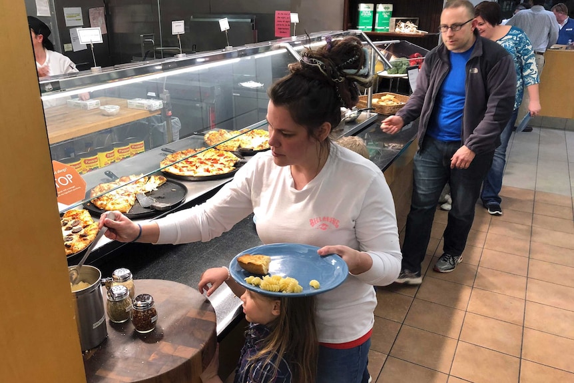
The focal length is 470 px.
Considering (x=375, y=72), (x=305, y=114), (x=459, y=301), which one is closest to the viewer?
(x=305, y=114)

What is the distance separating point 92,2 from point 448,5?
535 centimetres

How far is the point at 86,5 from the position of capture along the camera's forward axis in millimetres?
6363

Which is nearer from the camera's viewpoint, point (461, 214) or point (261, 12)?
point (461, 214)

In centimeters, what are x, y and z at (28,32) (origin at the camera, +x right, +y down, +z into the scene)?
(-47, -29, 84)

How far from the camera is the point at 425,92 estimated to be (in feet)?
10.9

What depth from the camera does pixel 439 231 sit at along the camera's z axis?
4.44m

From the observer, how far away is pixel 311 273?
139cm

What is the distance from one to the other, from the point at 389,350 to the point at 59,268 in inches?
91.4

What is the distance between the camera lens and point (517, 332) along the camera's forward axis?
3066 mm

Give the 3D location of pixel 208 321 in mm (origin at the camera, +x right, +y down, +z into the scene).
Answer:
(-242, 401, 1442)

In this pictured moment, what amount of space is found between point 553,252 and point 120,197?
3.67 metres

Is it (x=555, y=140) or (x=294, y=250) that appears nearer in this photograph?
(x=294, y=250)

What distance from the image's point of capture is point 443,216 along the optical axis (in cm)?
478

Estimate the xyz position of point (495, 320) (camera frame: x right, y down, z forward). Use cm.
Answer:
(142, 88, 318)

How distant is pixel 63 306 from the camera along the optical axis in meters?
1.04

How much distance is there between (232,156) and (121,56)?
514 cm

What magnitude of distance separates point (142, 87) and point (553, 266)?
3494mm

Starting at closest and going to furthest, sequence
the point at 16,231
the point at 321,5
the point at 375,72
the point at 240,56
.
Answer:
the point at 16,231 → the point at 240,56 → the point at 375,72 → the point at 321,5

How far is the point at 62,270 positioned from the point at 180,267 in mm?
1074

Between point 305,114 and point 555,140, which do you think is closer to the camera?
point 305,114

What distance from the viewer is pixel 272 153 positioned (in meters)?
1.54

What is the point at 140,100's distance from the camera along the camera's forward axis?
2.34 metres
